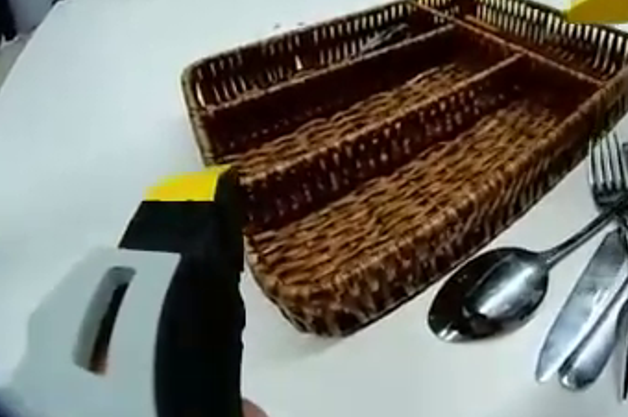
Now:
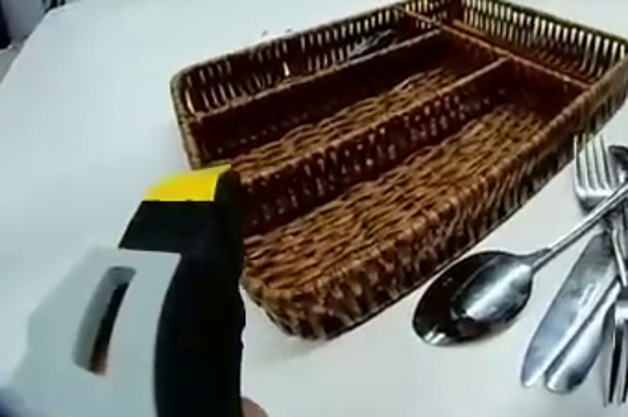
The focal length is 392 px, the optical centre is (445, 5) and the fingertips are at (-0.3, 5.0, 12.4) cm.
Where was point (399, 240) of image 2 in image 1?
[418, 237]
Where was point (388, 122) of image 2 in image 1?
[404, 117]
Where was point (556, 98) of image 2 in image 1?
[572, 95]
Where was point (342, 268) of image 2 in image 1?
[360, 264]
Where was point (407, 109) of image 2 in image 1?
[422, 104]
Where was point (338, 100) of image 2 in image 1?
[352, 94]
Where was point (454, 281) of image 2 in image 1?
[469, 278]
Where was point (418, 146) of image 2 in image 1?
[433, 141]
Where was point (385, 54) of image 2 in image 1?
[398, 48]
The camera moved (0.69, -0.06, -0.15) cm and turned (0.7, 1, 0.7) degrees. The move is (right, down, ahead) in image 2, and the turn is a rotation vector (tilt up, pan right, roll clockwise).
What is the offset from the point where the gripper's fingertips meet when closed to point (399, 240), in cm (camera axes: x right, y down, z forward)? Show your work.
Same point in image 1: (418, 237)
Lens distortion: too large to triangulate
Depth ≈ 15.0 cm
Right of the camera ≈ -2.0 cm
Down from the camera ≈ 10.4 cm
From the fingertips = (right, down, depth) − fingertips = (-2.0, 10.4, 15.0) − (-0.3, 5.0, 12.4) = (-1.7, 5.4, 2.6) cm
Between the fingers? no
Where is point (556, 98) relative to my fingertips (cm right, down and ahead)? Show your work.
Same point in image 1: (572, 95)
Lens distortion: small
Without the rotation = (572, 95) rotated by (-0.7, -1, -0.7) degrees = (566, 98)
Shift in x = 566 − 556 = 10 px
Pixels from centre = 566 − 445 = 121 px
Depth = (focal length × move right − pixels from centre × move ahead) ÷ shift = (392 × 0.69 − 121 × (-0.15)) ÷ 10 = (270.48 − (-18.15)) ÷ 10 = 288.63 ÷ 10 = 28.9 cm
Right of the camera ≈ 8.6 cm
Down from the camera ≈ 7.2 cm
From the fingertips = (right, down, depth) − fingertips = (8.6, 7.2, 28.9) − (-0.3, 5.0, 12.4) = (8.9, 2.2, 16.5) cm
Between the fingers? no
